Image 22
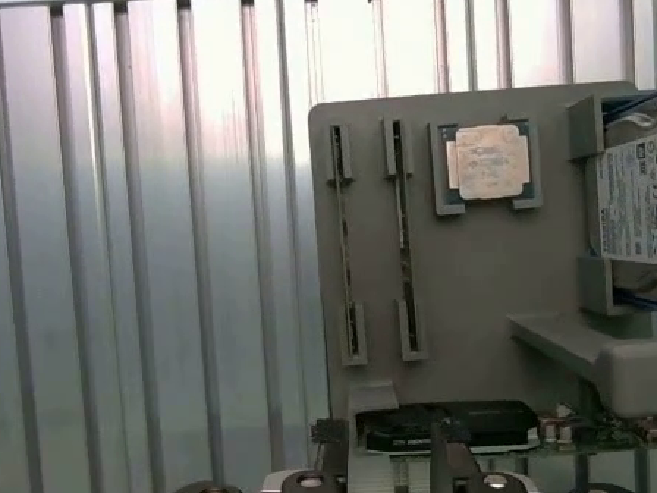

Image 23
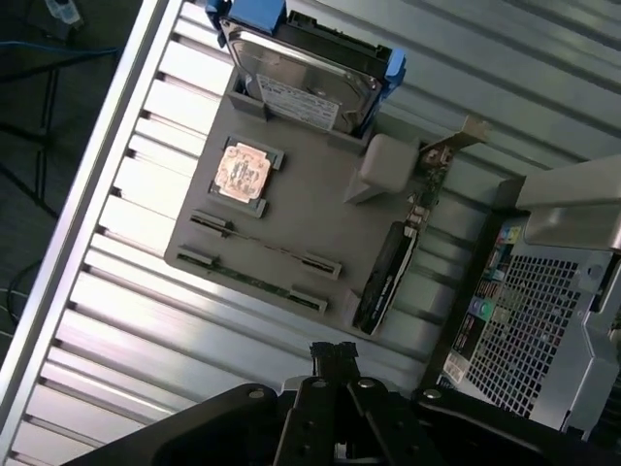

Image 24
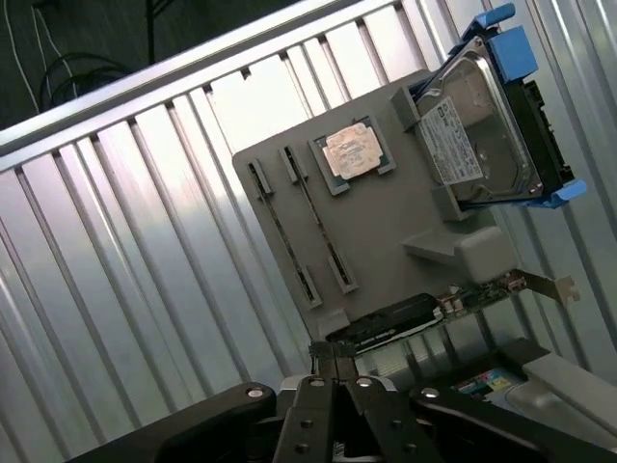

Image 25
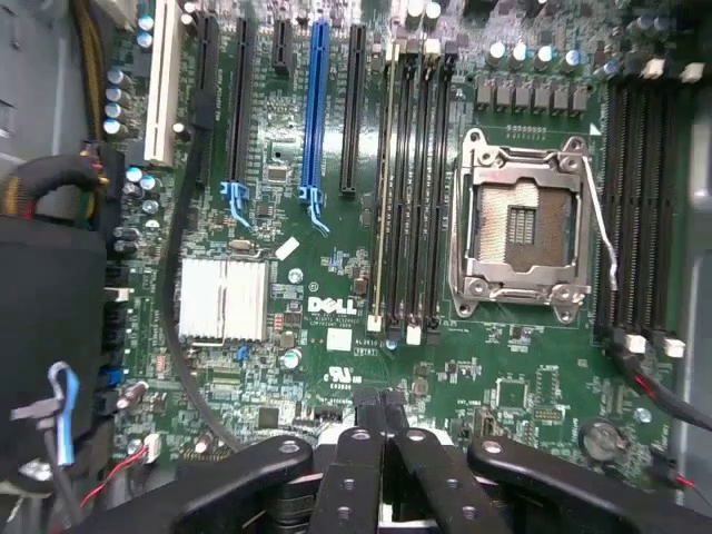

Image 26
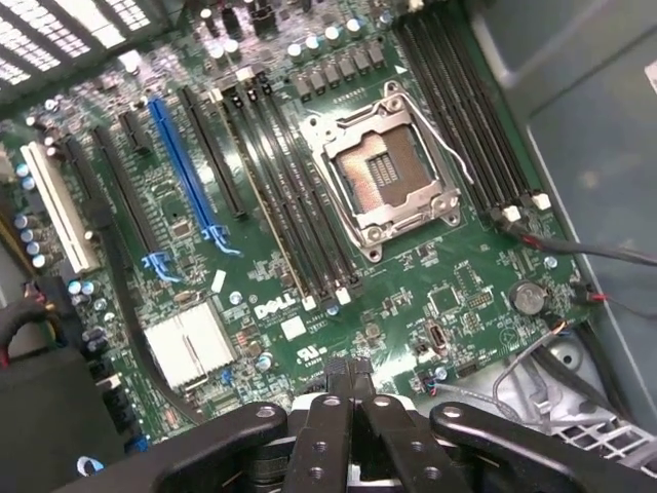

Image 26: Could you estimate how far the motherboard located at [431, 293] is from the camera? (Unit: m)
0.262 metres
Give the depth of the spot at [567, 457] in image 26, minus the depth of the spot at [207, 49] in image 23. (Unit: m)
-0.284 metres
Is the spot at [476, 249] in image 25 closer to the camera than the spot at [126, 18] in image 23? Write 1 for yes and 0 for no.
1
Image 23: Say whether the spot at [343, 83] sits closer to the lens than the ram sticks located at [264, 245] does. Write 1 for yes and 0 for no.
1
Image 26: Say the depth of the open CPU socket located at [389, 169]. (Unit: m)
0.260 metres
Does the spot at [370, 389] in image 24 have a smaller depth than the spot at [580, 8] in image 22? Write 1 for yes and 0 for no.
1
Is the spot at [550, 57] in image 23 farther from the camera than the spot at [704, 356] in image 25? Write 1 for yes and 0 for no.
1
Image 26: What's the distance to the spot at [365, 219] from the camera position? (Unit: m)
0.257 metres
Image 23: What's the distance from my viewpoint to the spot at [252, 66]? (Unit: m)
0.254 metres
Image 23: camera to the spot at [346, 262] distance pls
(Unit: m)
0.363 metres
